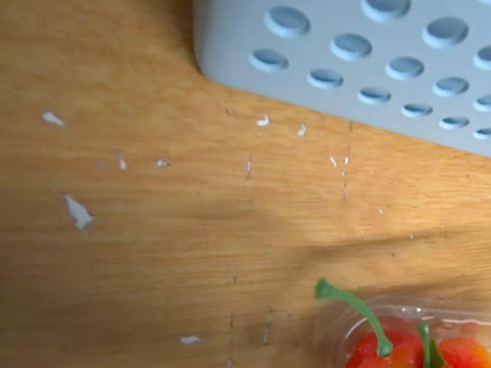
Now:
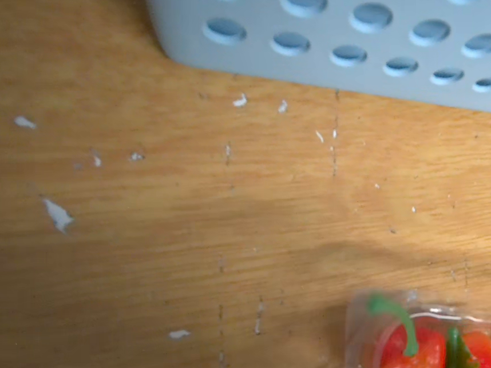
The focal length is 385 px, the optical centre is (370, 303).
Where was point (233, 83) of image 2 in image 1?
[258, 104]
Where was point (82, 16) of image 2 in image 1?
[120, 24]
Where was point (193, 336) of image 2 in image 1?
[203, 343]
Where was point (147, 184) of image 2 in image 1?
[169, 191]
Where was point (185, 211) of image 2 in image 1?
[204, 220]
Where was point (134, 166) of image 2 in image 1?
[158, 172]
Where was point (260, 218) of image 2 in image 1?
[274, 232]
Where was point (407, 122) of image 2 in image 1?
[410, 156]
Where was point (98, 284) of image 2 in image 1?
[112, 285]
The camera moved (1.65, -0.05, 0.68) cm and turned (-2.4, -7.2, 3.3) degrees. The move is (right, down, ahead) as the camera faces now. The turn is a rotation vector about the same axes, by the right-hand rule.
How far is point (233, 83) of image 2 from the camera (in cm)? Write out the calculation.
Same point in image 1: (258, 104)
Lens distortion: small, but non-square pixels can throw off triangulation
Depth ≈ 10.7 cm
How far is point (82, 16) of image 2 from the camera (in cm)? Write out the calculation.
Same point in image 1: (120, 24)
Lens distortion: small, but non-square pixels can throw off triangulation
Depth ≈ 9.3 cm
